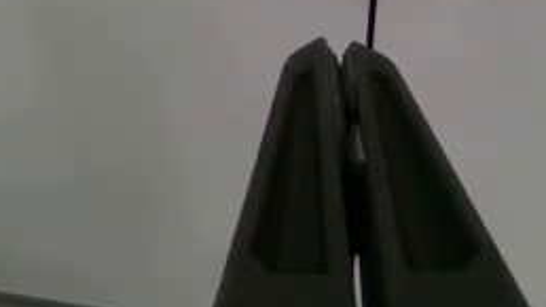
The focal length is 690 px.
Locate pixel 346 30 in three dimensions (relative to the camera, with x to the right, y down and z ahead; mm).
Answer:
(46, -75, 425)

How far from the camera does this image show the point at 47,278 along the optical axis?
0.71 metres

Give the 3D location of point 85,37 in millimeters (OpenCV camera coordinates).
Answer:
(-127, -79, 473)

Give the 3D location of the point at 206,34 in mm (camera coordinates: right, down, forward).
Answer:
(-43, -77, 451)

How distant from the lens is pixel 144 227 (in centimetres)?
61.6

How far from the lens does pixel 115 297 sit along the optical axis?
70.9 centimetres

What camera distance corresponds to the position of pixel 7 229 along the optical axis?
66.4 cm

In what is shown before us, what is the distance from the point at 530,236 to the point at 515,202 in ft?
0.13

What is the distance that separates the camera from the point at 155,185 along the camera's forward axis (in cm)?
57.3

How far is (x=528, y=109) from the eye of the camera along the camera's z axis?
44.1cm

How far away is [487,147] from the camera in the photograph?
1.544 feet

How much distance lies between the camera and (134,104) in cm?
51.0

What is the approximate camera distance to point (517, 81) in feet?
1.40

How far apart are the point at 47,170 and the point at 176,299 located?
0.615 ft
